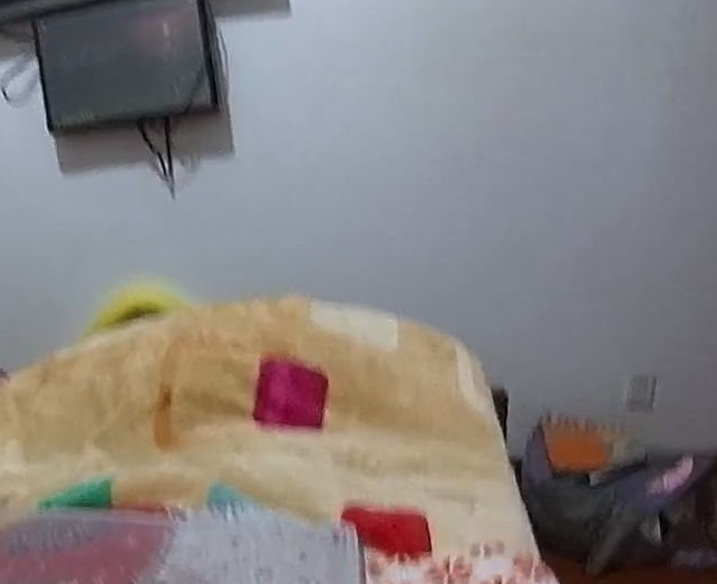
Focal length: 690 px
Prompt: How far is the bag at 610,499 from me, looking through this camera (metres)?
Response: 1.342 metres.

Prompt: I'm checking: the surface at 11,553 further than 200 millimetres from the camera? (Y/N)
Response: Y.

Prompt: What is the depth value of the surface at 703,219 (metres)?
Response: 1.672 metres.

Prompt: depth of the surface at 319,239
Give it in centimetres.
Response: 161.8 centimetres.

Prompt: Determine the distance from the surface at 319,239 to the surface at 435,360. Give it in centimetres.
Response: 77.4 centimetres.

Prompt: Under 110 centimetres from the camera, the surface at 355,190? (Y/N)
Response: N.

